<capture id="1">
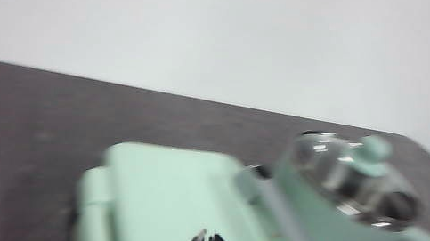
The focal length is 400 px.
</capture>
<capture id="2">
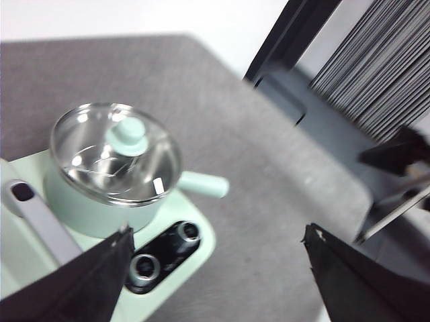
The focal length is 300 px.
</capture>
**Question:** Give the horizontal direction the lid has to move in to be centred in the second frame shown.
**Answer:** right

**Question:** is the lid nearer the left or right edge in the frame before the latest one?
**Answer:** right

